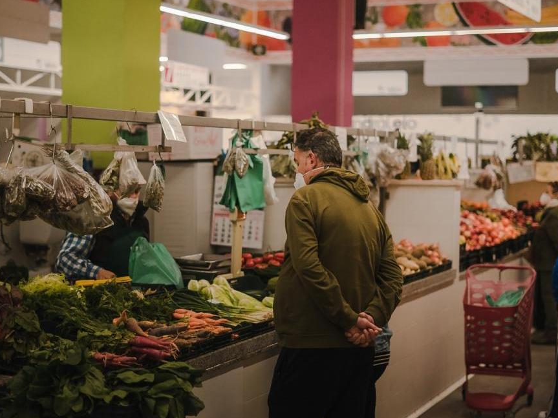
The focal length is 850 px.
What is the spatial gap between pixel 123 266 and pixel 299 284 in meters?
2.38

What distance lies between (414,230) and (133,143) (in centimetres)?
254

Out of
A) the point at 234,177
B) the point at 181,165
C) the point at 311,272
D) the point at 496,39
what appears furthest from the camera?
the point at 496,39

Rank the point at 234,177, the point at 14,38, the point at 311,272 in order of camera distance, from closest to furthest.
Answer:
the point at 311,272, the point at 234,177, the point at 14,38

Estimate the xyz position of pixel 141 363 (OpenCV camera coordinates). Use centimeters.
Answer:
(-57, 64, 352)

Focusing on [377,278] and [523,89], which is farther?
[523,89]

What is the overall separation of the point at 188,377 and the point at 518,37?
14.7 m

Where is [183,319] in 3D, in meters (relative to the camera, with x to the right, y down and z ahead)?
(-0.48, 0.55, 4.22)

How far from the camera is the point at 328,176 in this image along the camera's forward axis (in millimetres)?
3729

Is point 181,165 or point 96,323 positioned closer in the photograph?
point 96,323

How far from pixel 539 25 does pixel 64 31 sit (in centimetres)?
956

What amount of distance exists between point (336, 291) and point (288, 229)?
341mm

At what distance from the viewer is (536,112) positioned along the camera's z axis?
1727 cm

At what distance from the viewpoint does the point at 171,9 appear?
10.8 meters

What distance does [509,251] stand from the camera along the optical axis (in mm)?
9249

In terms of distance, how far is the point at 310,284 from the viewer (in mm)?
3530

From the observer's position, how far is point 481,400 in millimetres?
6206

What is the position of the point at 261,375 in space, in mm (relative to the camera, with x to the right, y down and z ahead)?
(-89, 854, 4344)

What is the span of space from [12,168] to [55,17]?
9.64 metres

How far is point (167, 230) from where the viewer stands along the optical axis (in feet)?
25.1

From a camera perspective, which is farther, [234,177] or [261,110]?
[261,110]

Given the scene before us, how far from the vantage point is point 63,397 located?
118 inches

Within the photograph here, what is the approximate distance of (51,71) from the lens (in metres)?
11.2
